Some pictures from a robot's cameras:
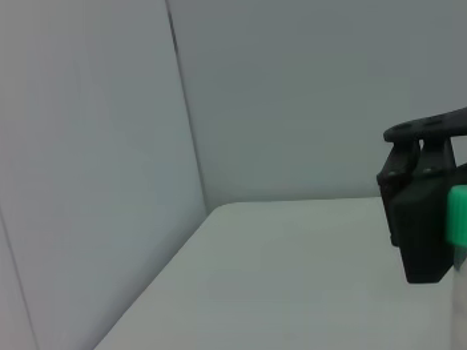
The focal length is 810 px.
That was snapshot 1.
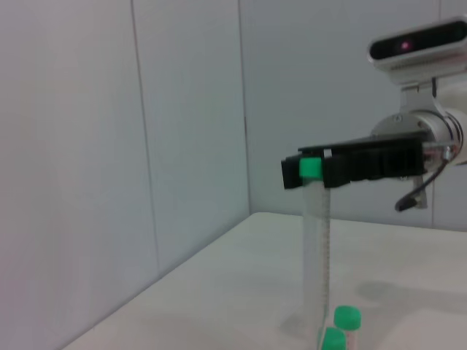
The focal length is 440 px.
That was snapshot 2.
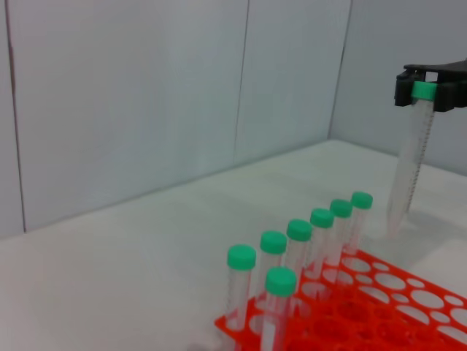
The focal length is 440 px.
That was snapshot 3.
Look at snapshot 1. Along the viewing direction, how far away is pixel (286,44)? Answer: about 861 mm
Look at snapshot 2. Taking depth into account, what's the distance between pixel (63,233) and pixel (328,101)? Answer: about 597 mm
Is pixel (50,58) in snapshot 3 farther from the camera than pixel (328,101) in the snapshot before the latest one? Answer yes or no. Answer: no
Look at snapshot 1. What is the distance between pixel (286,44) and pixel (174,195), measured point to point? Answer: about 200 mm
